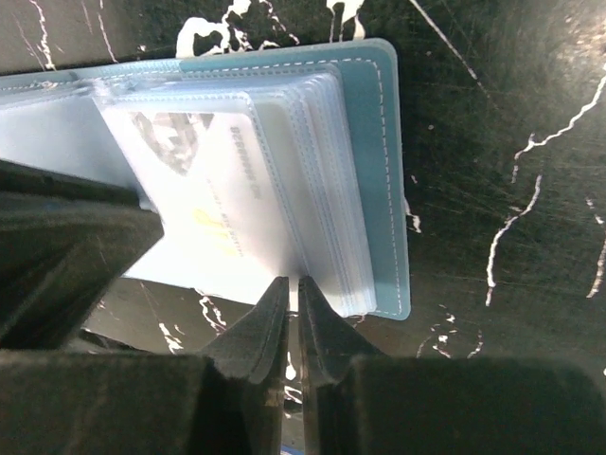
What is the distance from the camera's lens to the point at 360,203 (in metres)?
0.130

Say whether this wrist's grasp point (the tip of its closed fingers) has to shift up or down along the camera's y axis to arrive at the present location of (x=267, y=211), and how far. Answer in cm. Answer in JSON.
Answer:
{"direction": "up", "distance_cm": 2.6}

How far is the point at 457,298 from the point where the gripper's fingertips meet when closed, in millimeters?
59

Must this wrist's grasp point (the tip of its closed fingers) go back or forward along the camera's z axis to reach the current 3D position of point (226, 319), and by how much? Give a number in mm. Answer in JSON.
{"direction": "forward", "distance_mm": 62}

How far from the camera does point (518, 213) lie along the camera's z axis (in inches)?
4.54

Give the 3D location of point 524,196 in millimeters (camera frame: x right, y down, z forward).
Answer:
(60, -8, 111)

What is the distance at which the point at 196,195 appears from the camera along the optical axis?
0.453ft

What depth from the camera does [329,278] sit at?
14.6 cm

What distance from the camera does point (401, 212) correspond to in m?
0.127

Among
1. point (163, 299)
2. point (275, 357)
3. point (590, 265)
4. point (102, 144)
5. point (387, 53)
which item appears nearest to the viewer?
point (275, 357)

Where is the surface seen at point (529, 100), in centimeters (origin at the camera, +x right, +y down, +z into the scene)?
(5.2, -2.9, 9.5)

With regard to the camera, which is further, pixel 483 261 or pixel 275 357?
pixel 483 261

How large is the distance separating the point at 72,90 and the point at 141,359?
134mm

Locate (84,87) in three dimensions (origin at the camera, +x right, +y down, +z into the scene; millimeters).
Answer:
(-72, -46, 134)

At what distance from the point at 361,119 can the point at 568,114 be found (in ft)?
0.159

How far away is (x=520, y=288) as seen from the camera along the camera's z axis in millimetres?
133

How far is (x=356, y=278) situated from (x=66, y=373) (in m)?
0.122

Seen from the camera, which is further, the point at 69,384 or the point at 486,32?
the point at 486,32

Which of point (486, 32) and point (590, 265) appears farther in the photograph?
point (590, 265)

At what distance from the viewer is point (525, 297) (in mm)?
135

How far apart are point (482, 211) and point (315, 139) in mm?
53

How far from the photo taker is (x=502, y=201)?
11.4 cm

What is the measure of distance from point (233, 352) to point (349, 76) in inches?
2.84

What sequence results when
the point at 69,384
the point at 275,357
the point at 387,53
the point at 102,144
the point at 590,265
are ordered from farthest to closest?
1. the point at 102,144
2. the point at 590,265
3. the point at 387,53
4. the point at 275,357
5. the point at 69,384

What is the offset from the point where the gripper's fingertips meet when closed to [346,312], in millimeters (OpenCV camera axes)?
(21, 12, 8)

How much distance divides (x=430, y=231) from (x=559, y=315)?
52 mm

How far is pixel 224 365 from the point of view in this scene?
7.1cm
